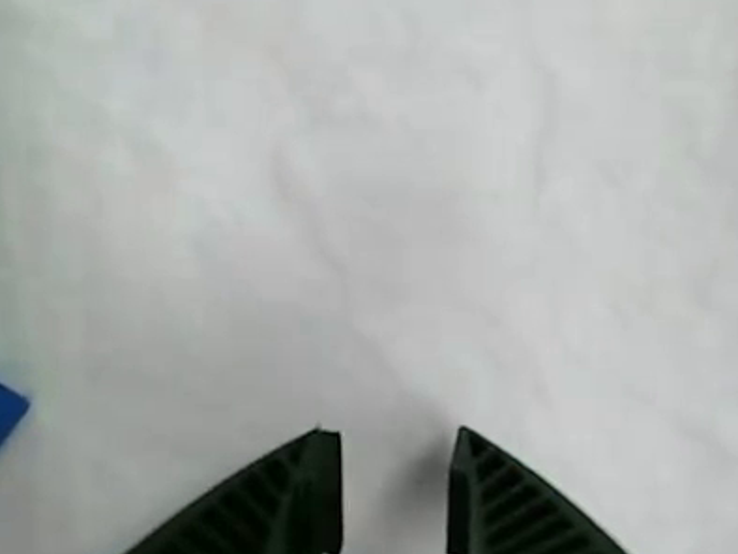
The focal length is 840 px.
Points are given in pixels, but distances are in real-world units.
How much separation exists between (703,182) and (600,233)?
0.020 m

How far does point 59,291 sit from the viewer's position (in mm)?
147

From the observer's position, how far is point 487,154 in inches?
5.77

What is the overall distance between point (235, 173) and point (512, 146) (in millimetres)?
48

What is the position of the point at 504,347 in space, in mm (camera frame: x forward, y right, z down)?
(147, 24, 12)

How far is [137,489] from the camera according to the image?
5.79 inches

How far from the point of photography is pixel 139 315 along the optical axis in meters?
0.147

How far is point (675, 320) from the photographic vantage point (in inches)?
5.80

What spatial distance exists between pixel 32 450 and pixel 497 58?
4.13 inches

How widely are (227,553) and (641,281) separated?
0.086m

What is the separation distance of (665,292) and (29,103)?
114 mm

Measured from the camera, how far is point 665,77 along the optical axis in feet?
0.484

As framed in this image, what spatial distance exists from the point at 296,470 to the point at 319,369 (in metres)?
0.030

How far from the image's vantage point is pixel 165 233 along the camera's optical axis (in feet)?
0.480

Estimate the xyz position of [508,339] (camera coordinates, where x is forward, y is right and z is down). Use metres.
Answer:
(0.147, 0.024, 0.011)

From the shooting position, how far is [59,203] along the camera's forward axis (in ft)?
0.482

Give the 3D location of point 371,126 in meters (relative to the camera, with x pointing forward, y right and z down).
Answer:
(0.146, 0.001, -0.026)

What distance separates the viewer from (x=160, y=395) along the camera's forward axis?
147mm
